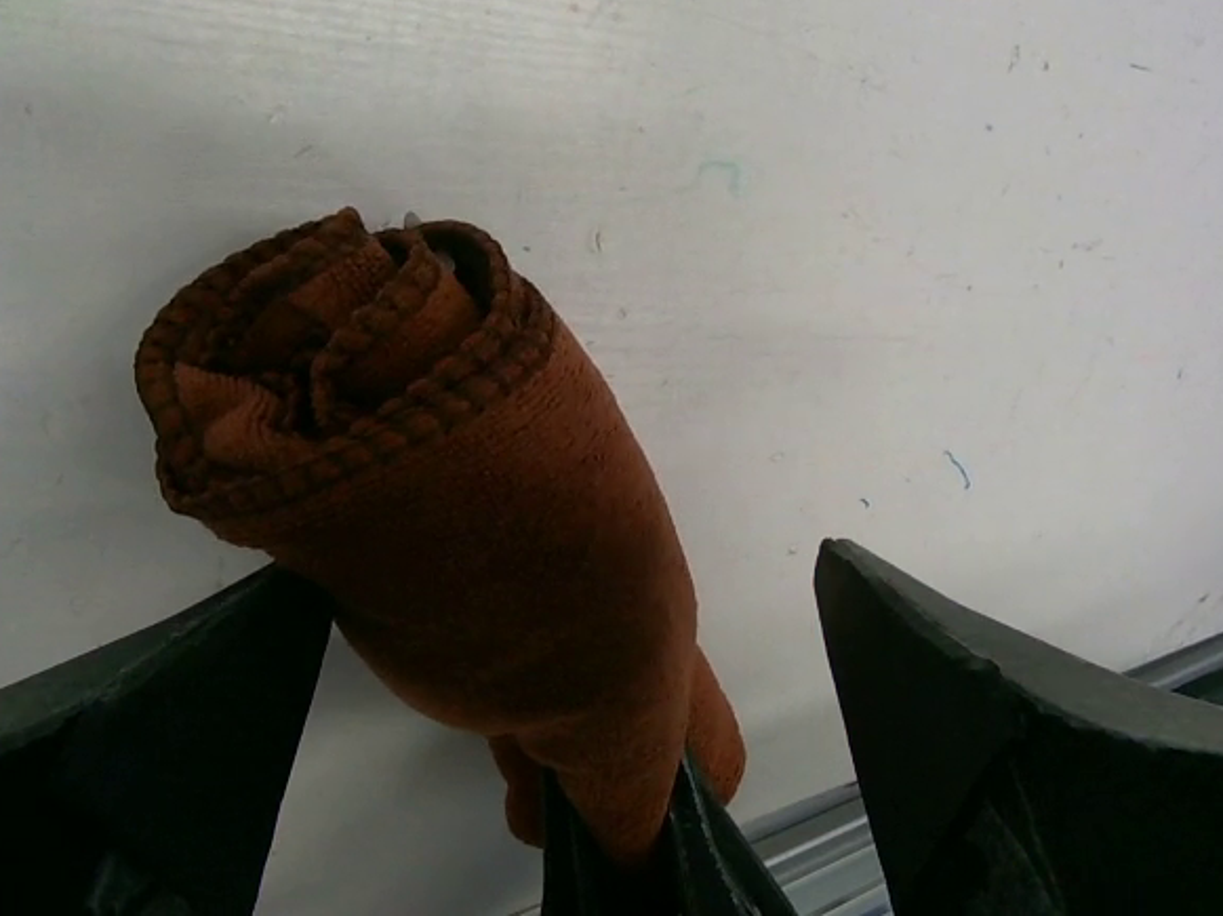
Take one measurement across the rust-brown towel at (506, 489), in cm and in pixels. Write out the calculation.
Physical size ≈ 6.0 cm
Edges: (356, 647), (606, 385)
Apparent size = sqrt((606 - 356)^2 + (647 - 385)^2) = 362 px
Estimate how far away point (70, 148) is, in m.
0.138
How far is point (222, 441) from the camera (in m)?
0.112
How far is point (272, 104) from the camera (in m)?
0.150
